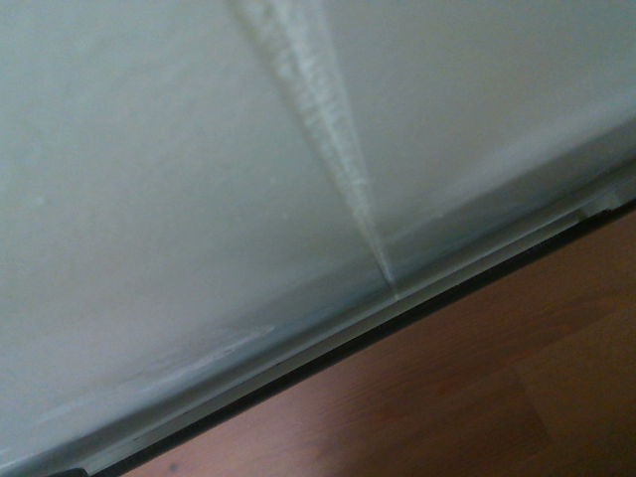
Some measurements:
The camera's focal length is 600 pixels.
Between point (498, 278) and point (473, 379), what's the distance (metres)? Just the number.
0.057
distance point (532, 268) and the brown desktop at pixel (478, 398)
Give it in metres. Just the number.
0.078
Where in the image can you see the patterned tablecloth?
Not in the image.
